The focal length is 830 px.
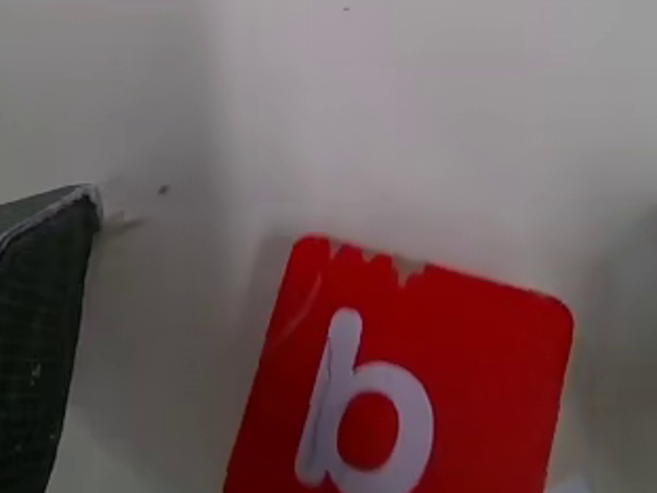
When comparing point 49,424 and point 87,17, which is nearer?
point 49,424

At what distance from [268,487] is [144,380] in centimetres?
2.2

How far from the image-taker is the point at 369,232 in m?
0.104

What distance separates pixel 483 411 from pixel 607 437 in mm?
20

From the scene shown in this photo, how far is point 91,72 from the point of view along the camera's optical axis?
0.108 meters

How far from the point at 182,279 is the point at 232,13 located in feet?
0.120

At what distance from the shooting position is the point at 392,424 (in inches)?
3.46

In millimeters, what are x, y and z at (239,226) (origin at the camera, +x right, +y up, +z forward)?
(-11, 3, 104)

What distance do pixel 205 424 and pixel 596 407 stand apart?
0.149 feet

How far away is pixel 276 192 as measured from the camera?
0.105 meters

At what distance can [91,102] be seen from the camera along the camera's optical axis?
0.107 metres

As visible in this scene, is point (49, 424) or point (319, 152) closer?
point (49, 424)

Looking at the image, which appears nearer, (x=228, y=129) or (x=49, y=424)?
(x=49, y=424)

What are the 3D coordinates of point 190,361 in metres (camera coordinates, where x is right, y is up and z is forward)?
(-0.017, -0.014, 0.101)

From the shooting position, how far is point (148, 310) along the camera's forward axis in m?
0.102

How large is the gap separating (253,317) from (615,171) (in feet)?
0.158

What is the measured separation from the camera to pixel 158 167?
10.6cm

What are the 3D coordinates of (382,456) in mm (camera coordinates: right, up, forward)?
(5, -21, 87)

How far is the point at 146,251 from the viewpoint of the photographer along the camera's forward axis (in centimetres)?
10.4

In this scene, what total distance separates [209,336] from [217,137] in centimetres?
2.5

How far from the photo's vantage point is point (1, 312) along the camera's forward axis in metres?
0.070
